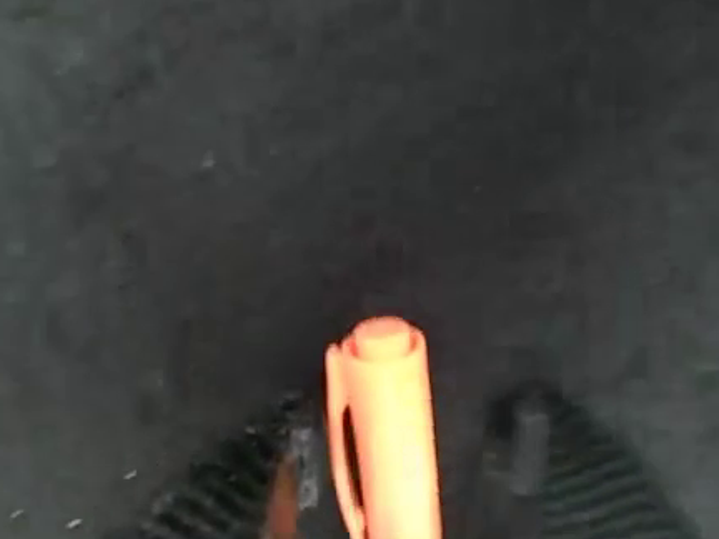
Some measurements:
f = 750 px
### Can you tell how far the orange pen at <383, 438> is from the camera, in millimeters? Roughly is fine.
~113 mm.

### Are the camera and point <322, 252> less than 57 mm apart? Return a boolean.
False

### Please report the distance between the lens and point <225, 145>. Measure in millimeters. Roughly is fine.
~106 mm.

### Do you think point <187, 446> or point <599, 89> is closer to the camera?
Point <599, 89>.

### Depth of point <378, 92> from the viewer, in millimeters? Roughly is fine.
~102 mm.

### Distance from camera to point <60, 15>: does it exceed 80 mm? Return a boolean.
True

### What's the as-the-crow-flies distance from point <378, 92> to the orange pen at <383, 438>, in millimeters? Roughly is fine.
~50 mm.

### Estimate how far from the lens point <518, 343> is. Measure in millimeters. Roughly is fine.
~116 mm.

